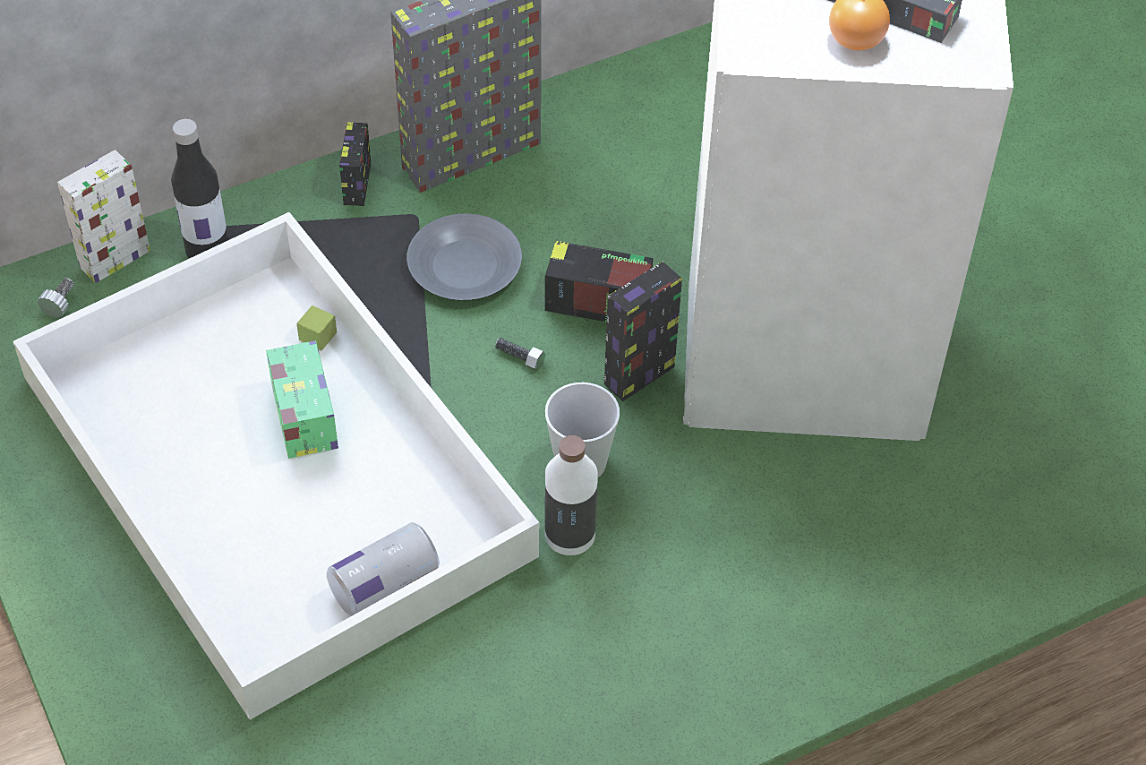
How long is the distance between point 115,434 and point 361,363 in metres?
0.327

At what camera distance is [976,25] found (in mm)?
2206

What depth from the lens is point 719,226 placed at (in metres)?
2.339

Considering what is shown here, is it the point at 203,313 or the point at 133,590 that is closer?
the point at 133,590

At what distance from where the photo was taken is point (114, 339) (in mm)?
2706

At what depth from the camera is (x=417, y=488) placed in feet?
8.437

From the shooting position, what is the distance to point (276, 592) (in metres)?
2.476

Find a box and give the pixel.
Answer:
[642, 330]

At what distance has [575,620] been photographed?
2462mm

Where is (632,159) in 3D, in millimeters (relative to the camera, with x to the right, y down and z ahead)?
(84, -316, 2930)

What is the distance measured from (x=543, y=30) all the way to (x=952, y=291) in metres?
1.041

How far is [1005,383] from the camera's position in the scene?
2.692 m

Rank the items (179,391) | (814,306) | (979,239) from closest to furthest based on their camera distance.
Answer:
1. (814,306)
2. (179,391)
3. (979,239)

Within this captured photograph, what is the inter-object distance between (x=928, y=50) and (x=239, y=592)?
102.5 centimetres

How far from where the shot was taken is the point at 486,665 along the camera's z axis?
2.423 m

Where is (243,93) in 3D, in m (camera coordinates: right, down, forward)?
(-0.481, -0.421, 3.009)

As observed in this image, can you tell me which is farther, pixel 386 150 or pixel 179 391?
pixel 386 150

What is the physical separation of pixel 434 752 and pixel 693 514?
17.75 inches
